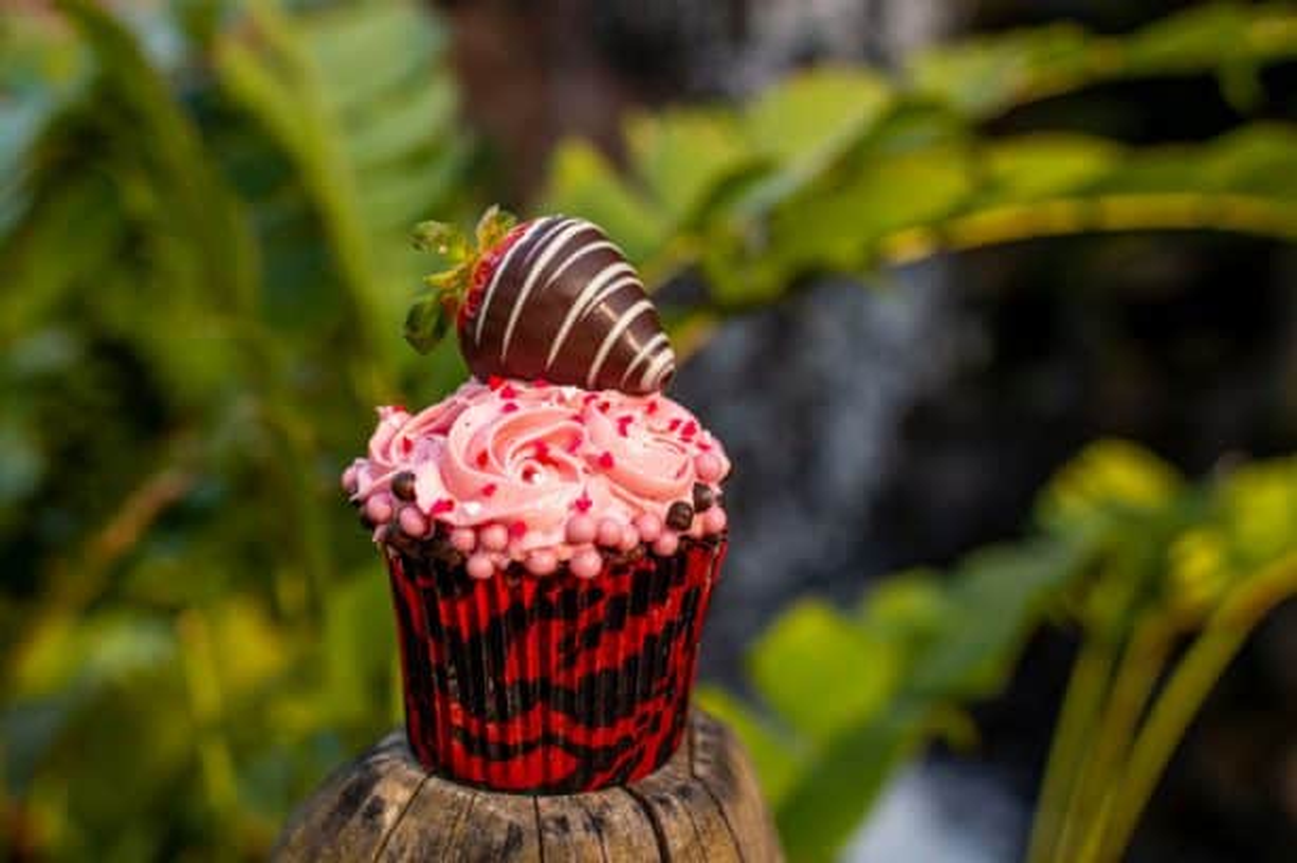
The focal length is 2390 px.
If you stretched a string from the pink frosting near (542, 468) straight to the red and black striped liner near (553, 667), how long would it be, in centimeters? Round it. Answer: 4 cm
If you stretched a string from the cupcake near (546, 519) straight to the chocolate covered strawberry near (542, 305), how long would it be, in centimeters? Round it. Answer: 4 cm
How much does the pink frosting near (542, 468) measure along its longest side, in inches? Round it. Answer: 3 in
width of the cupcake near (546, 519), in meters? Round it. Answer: 0.07 m
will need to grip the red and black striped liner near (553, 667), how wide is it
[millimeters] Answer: 56 mm
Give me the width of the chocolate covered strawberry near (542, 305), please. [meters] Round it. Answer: 0.03 m
